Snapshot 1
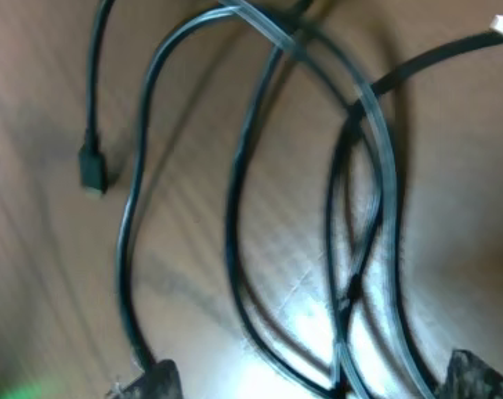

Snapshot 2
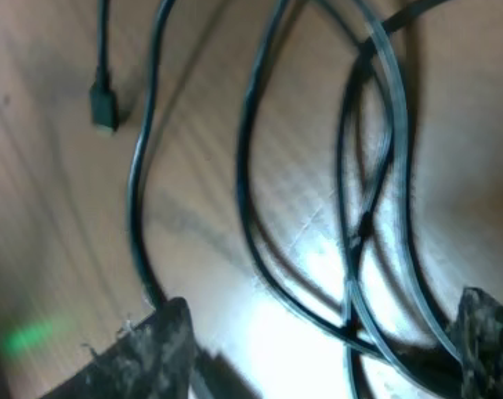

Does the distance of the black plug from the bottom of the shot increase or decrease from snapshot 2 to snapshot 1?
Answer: Decrease.
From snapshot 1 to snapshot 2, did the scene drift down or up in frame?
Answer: Up.
